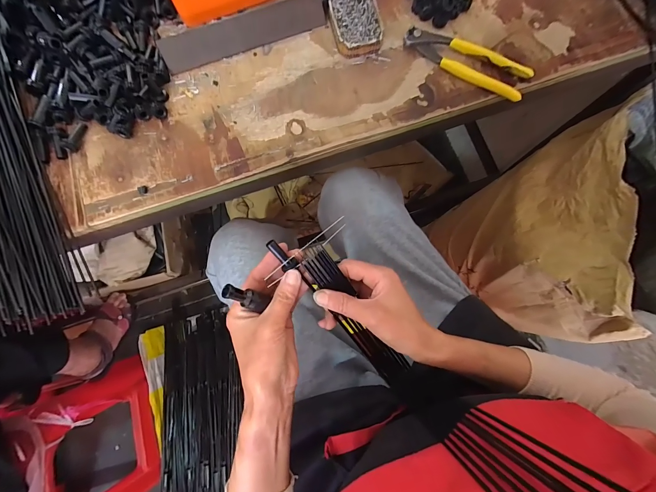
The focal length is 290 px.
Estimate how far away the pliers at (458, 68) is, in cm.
37.5
